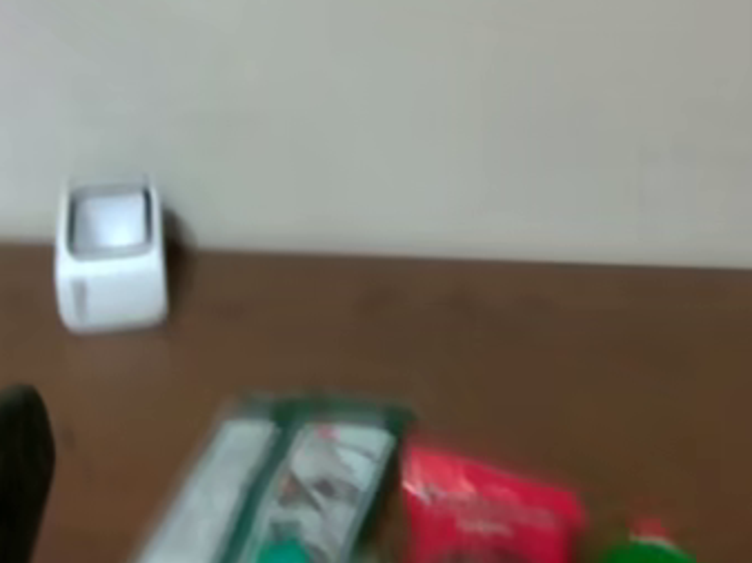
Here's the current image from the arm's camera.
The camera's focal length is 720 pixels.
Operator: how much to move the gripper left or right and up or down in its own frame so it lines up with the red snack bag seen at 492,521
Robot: To line the gripper up with the red snack bag seen at 492,521 in its own frame, it should move 5.0 cm right and 28.8 cm down.
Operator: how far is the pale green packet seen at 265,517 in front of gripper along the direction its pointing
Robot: Looking down the gripper's axis, the fingertips are behind the pale green packet seen at 265,517 by 23.0 cm.
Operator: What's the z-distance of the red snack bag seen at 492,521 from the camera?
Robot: Along the camera's viewing axis, the red snack bag seen at 492,521 is 42.2 cm out.
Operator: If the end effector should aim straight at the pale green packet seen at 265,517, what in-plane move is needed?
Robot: To point right at the pale green packet seen at 265,517, I need to shift 8.3 cm left and 28.7 cm down.
